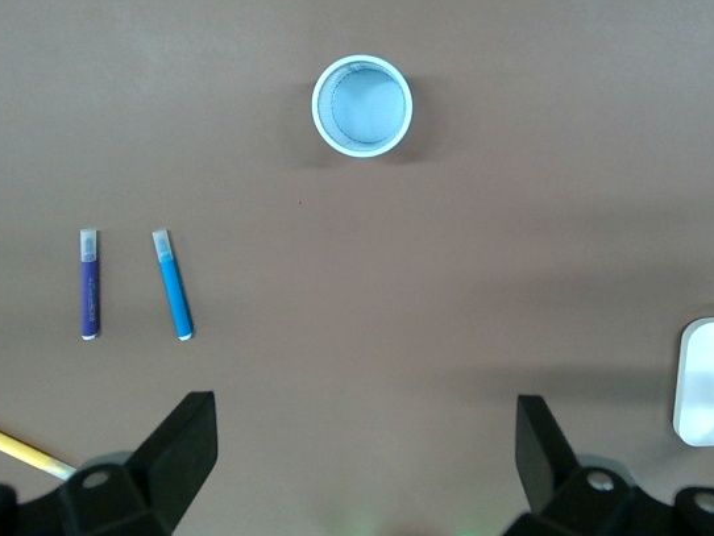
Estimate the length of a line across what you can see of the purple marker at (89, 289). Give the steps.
Physical span ≈ 13.0 cm
Edge pixels: (88, 229), (91, 338)
Span in pixels = √((91 - 88)² + (338 - 229)²) = 109 px
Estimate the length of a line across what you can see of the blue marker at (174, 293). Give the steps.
Physical span ≈ 13.0 cm
Edge pixels: (159, 231), (186, 338)
Span in pixels = √((186 - 159)² + (338 - 231)²) = 110 px
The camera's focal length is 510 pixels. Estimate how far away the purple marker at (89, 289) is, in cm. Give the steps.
Distance from the camera = focal length · physical span / span in pixels = 510 · 13.0 / 109 = 60.8 cm
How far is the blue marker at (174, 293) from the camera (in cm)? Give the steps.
Distance from the camera = focal length · physical span / span in pixels = 510 · 13.0 / 110 = 60.3 cm
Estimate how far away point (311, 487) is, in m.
0.654
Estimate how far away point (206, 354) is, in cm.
61.1
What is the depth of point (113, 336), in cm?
60.3
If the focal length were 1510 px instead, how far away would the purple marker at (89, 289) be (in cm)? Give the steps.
Distance from the camera = focal length · physical span / span in pixels = 1510 · 13.0 / 109 = 180.1 cm
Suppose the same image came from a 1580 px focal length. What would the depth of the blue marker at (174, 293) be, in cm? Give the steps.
Distance from the camera = focal length · physical span / span in pixels = 1580 · 13.0 / 110 = 186.7 cm
